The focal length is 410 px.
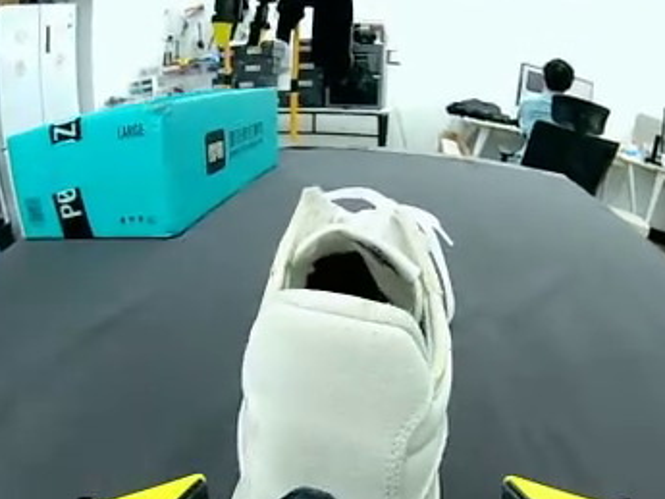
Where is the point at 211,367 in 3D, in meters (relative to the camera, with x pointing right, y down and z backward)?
(-0.079, 0.073, -0.246)

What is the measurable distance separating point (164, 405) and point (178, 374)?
0.028m

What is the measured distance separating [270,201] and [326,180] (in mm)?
146

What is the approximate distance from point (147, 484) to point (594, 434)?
0.824 feet

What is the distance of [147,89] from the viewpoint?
3216 millimetres

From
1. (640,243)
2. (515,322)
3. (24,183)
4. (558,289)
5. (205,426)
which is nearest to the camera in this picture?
(205,426)

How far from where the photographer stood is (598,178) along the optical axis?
1.677 m

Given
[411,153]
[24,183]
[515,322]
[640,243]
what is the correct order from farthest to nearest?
[411,153]
[640,243]
[24,183]
[515,322]

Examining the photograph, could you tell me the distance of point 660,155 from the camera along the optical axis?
244.6 cm

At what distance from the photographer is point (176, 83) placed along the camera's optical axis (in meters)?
3.211

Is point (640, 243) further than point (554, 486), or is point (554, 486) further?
point (640, 243)

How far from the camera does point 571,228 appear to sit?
535 millimetres

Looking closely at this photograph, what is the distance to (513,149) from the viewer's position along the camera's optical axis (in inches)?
96.09

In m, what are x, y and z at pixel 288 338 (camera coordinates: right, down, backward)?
(-0.011, 0.021, -0.095)

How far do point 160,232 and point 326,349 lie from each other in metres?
0.405

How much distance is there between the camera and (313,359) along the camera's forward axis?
0.093 m

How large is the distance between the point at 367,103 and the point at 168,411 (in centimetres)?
273.2

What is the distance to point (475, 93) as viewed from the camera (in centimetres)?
287.1

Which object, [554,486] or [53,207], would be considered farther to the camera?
[53,207]

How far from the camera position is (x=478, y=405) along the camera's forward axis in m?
0.215

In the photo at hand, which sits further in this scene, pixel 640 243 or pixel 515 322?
pixel 640 243

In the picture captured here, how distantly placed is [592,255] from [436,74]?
2813mm

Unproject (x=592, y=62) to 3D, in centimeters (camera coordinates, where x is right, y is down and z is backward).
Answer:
(200.7, -163.2, -255.0)
